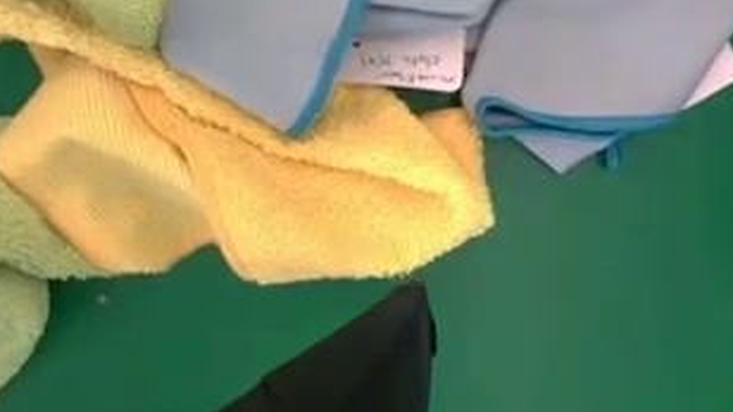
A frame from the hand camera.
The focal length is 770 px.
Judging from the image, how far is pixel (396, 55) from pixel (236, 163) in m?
about 0.074 meters
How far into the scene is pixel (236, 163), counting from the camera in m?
about 0.291 meters
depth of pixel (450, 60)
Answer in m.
about 0.304 meters
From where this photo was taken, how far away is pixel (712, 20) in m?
about 0.310 meters
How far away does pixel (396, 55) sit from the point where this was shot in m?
about 0.307 meters
